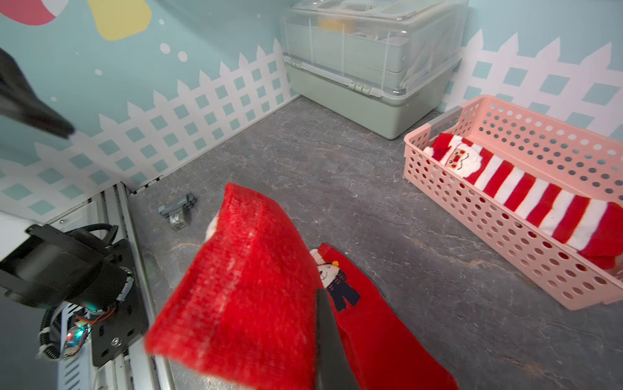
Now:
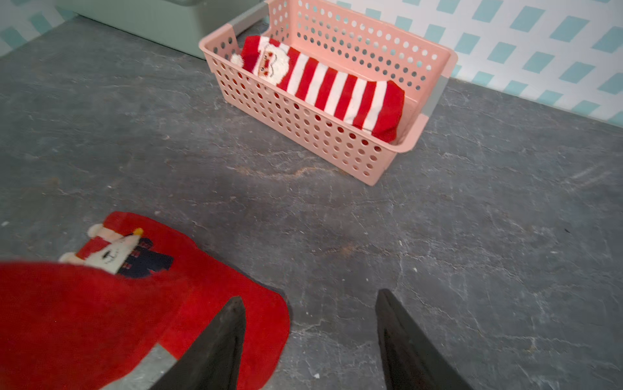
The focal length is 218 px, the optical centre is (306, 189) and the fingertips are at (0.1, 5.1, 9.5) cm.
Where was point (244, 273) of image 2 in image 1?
[415, 337]
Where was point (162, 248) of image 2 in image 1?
[352, 284]
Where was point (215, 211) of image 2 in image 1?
[391, 269]
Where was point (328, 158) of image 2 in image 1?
[512, 260]
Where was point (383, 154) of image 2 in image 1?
[608, 288]
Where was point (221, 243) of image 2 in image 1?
[395, 300]
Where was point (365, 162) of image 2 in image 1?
[573, 284]
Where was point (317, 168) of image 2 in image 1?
[495, 265]
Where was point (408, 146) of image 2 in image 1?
out of view
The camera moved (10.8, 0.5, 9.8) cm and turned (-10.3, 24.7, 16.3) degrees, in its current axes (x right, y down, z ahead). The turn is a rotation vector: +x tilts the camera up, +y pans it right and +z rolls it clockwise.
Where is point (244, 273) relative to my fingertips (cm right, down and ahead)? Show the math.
Match in image 1: (415, 337)
Lens distortion: small
Corrected for the turn = (415, 337) rotated by (10.3, -24.7, -16.3) degrees = (334, 255)
Parallax in x = 334 - 244 = 90 px
Pixels from centre = 334 - 306 = 28 px
Depth = (focal length × move right - pixels from centre × move ahead) / parallax = (218 × 10.8 - 28 × 9.8) / 90 = (2354.4 - 274.4) / 90 = 2080 / 90 = 23.1 cm
Right of the camera ≈ -6.6 cm
Down from the camera ≈ 8.4 cm
From the fingertips = (right, down, depth) - fingertips = (-6.6, 8.4, 23.1) - (0.1, 5.1, 9.5) = (-6.7, 3.3, 13.6) cm
Between the fingers? no
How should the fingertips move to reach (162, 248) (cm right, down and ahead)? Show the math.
Match in image 1: (352, 284)
Lens distortion: small
Corrected for the turn = (352, 284) rotated by (10.3, -24.7, -16.3) degrees = (276, 237)
Parallax in x = 276 - 162 = 114 px
Pixels from centre = 276 - 306 = -30 px
Depth = (focal length × move right - pixels from centre × move ahead) / parallax = (218 × 10.8 - (-30) × 9.8) / 114 = (2354.4 - (-294)) / 114 = 2648.4 / 114 = 23.2 cm
Right of the camera ≈ -15.4 cm
Down from the camera ≈ 5.9 cm
From the fingertips = (right, down, depth) - fingertips = (-15.4, 5.9, 23.2) - (0.1, 5.1, 9.5) = (-15.5, 0.8, 13.7) cm
Between the fingers? no
